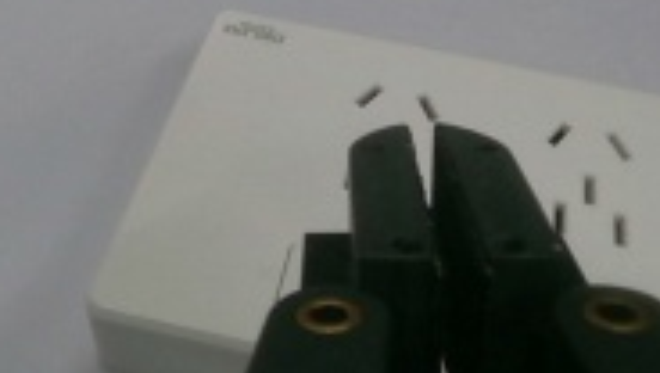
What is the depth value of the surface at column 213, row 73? I'd estimate 17.8 centimeters.
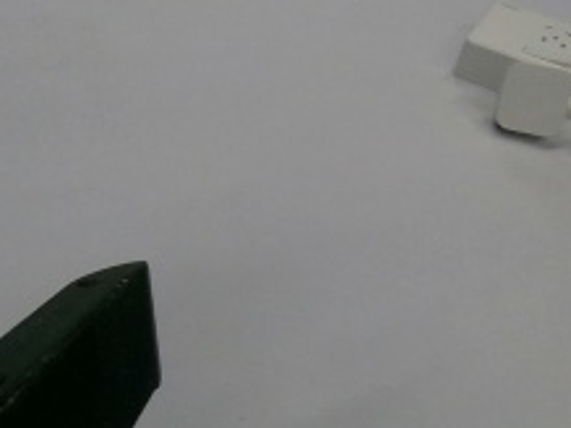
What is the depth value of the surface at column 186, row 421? I'd estimate 16.5 centimeters.
